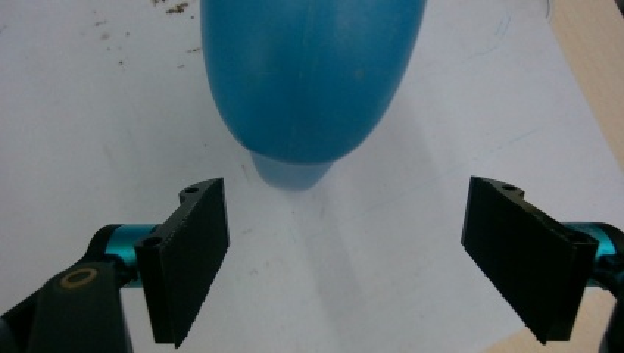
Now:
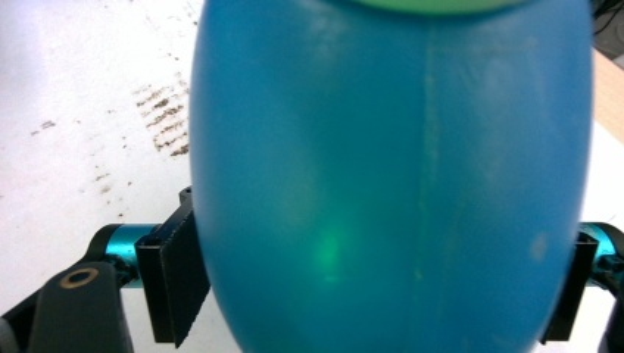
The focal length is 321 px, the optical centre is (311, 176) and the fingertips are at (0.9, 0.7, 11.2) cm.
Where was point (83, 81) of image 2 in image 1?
out of view
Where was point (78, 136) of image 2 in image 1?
out of view
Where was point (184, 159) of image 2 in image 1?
[180, 19]
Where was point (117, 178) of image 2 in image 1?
[115, 26]
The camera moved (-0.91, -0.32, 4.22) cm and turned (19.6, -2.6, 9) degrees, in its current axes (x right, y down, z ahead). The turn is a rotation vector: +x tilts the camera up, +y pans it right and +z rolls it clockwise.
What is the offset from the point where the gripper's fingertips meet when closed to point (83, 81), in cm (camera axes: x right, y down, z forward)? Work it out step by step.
Match in image 1: out of view, so can't triangulate
Estimated depth ≈ 24.7 cm
Right of the camera ≈ -17.8 cm
Down from the camera ≈ -7.4 cm
Offset = (right, down, depth) - fingertips = (-17.8, -7.4, 24.7) - (0.9, 0.7, 11.2) = (-18.7, -8.1, 13.5) cm
Is that point where the fingertips would close? no
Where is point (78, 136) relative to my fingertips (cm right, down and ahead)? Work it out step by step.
Match in image 1: out of view, so can't triangulate
Estimated depth ≈ 22.6 cm
Right of the camera ≈ -16.6 cm
Down from the camera ≈ -2.9 cm
Offset = (right, down, depth) - fingertips = (-16.6, -2.9, 22.6) - (0.9, 0.7, 11.2) = (-17.5, -3.6, 11.4) cm
Is that point where the fingertips would close? no
